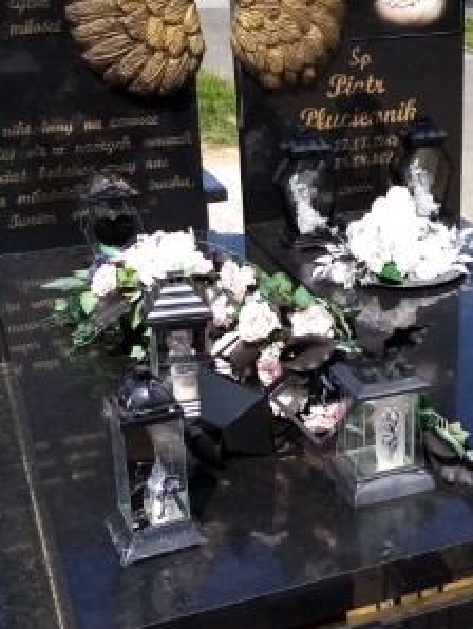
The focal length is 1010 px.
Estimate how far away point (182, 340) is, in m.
2.028
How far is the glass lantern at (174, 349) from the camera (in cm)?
209.3
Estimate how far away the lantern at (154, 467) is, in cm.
175.3
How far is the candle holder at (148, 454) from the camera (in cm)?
175.3
